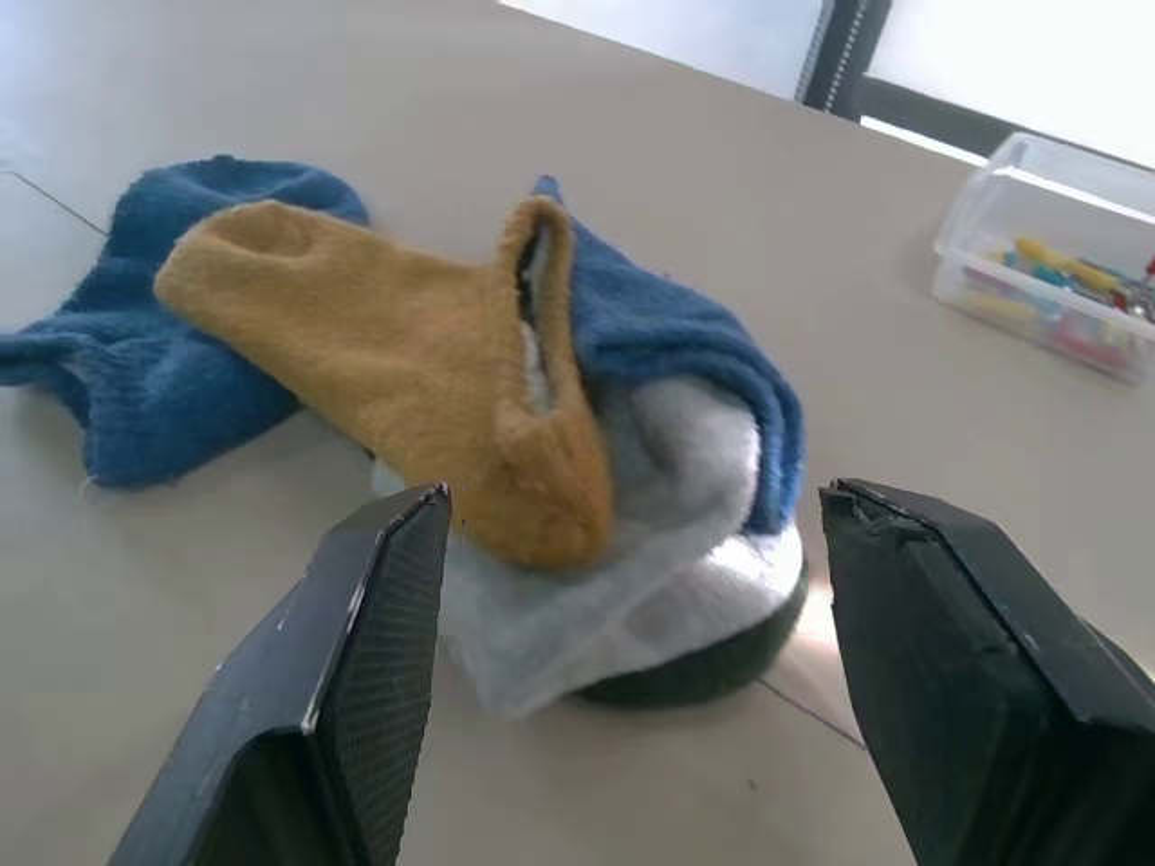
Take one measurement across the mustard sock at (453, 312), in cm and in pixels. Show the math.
True size ≈ 7.7 cm
Edges: (357, 439), (541, 198)
Size in pixels = √((541 - 357)² + (439 - 198)²) = 303 px
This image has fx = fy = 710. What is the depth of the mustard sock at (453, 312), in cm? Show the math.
Distance from the camera = focal length · true size / size in pixels = 710 · 7.7 / 303 = 18.0 cm
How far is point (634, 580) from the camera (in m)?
0.13
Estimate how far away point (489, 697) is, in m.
0.14
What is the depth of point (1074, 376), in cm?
26.9
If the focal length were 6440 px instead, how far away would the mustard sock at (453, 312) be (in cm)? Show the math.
Distance from the camera = focal length · true size / size in pixels = 6440 · 7.7 / 303 = 163.7 cm
